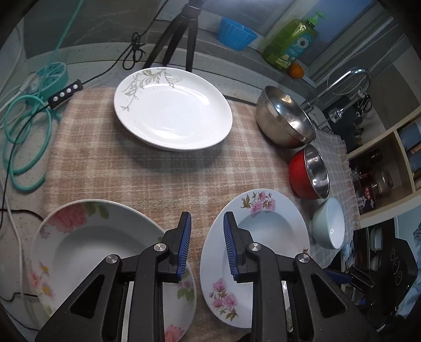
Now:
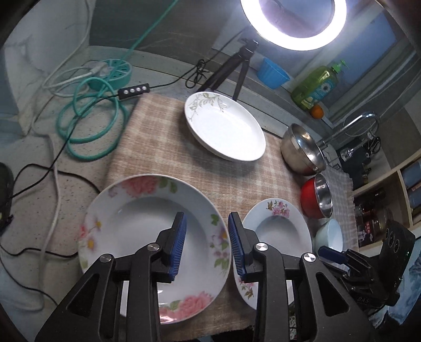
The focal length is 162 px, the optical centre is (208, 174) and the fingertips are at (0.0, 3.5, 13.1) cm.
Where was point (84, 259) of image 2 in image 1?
[46, 306]
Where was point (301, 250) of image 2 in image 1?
[295, 245]
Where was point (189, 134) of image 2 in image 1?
[124, 129]
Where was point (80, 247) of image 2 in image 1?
[39, 295]
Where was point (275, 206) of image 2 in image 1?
[254, 201]
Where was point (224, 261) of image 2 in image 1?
[188, 291]
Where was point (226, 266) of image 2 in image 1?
[192, 297]
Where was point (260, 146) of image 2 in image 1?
[226, 122]
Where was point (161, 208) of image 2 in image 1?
[101, 238]
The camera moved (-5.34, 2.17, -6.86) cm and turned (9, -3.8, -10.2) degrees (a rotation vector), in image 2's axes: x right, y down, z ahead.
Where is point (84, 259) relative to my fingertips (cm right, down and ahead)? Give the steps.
In image 1: (46, 306)
Lens distortion: too large to triangulate
Depth by eye ≈ 10.8 cm
Right of the camera ≈ -12.3 cm
Down from the camera ≈ 8.5 cm
Offset = (right, down, depth) - fingertips = (-12.3, 8.5, 10.8) - (0.0, 3.5, 13.1) = (-12.3, 5.0, -2.3) cm
If I closed now, would that point be between the fingertips? no
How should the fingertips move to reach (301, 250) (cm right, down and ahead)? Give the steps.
In image 1: (295, 245)
Lens distortion: noticeable, but triangulation still works here
Without the rotation = (295, 245) rotated by (-9, 3.8, 10.2) degrees = (300, 299)
Shift in y = 299 - 250 = 49 px
Pixels from centre = 299 - 174 = 125 px
Depth = (focal length · move down - pixels from centre · move ahead) / shift = (162 · 2.17 - 125 · (-6.86)) / 49 = (351.54 - (-857.5)) / 49 = 1209.04 / 49 = 24.7 cm
Right of the camera ≈ 18.0 cm
Down from the camera ≈ 14.7 cm
Offset = (right, down, depth) - fingertips = (18.0, 14.7, 24.7) - (0.0, 3.5, 13.1) = (18.0, 11.2, 11.6) cm
If I closed now, would that point be between the fingertips? no
